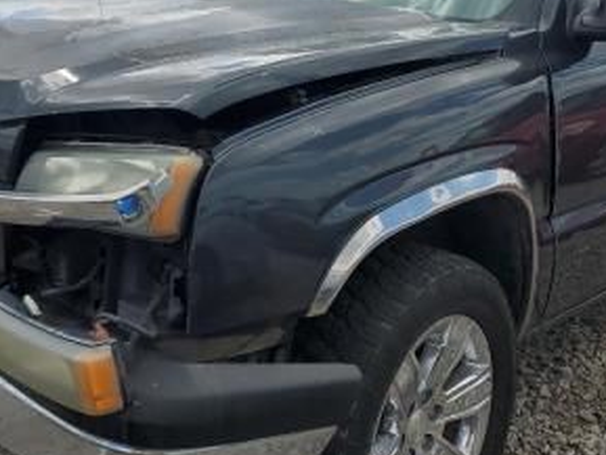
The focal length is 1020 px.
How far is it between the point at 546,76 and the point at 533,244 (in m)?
0.45

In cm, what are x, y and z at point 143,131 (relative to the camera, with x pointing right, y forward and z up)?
(-31, 197, 19)

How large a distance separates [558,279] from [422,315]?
80cm

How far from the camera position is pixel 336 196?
2.04 metres

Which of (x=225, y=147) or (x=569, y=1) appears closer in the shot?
(x=225, y=147)

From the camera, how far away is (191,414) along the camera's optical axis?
1892 millimetres

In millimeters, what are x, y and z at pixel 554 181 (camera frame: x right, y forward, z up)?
(675, 2703, 124)

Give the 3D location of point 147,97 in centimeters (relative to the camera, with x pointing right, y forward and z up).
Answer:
(-29, 189, 24)

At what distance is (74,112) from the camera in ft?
6.27

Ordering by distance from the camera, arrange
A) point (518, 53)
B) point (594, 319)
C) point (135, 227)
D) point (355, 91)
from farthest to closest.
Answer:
1. point (594, 319)
2. point (518, 53)
3. point (355, 91)
4. point (135, 227)

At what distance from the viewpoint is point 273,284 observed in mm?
1953

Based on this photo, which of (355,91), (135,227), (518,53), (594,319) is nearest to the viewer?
(135,227)

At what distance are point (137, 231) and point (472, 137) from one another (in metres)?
0.92

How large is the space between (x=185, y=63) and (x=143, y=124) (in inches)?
6.8

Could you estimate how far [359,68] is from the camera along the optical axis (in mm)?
2213

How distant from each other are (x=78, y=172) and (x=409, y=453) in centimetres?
106

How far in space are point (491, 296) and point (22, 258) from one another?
3.56 ft

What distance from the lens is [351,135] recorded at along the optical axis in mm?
2103

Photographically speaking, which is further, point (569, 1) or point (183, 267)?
point (569, 1)

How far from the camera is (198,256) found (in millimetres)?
1865

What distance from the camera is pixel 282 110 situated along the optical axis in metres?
2.08

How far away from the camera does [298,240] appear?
1.98 meters
